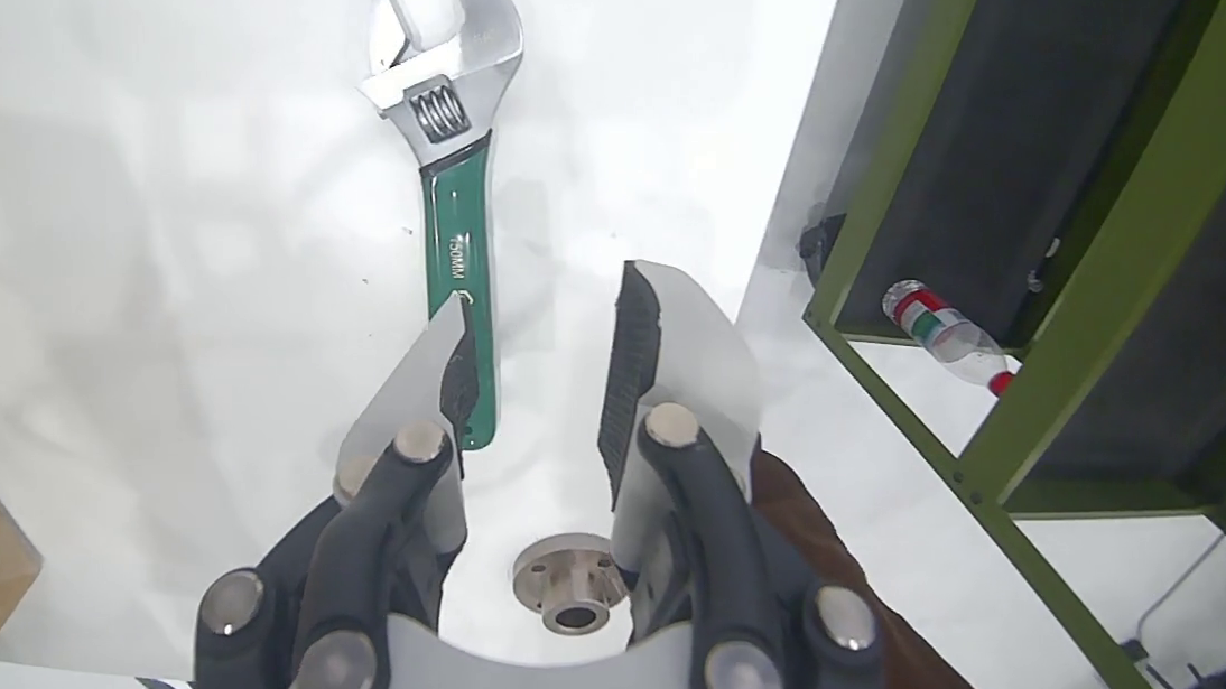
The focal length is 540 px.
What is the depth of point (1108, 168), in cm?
67.3
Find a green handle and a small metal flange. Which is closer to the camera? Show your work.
Green handle: pixel (460, 188), depth ≈ 14.6 cm
Small metal flange: pixel (575, 584), depth ≈ 23.1 cm
Compare the depths: 14.6 < 23.1
Answer: green handle
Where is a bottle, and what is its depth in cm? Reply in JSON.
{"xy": [947, 326], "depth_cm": 66.3}
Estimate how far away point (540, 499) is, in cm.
22.4
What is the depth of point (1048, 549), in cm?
135.0
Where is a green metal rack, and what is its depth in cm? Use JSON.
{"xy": [974, 110], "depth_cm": 62.6}
